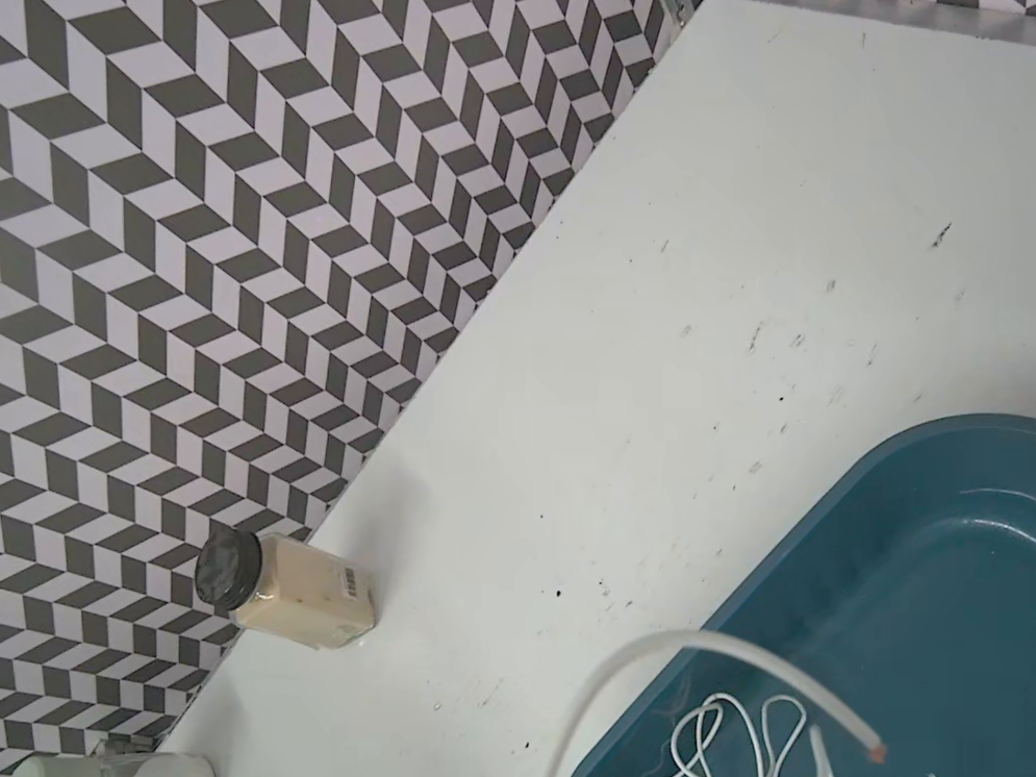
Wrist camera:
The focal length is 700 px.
Q: how big is the jar seen at (296,592) lengthwise
A: 75 mm
B: 112 mm
A: B: 112 mm
Q: what's the real distance the black lid seen at (233,553) to the dark blue rectangular plastic tub seen at (1004,587)
A: 534 mm
B: 363 mm
C: 247 mm
A: B: 363 mm
Q: please estimate depth for the black lid seen at (233,553)
A: 392 mm
B: 601 mm
A: A: 392 mm
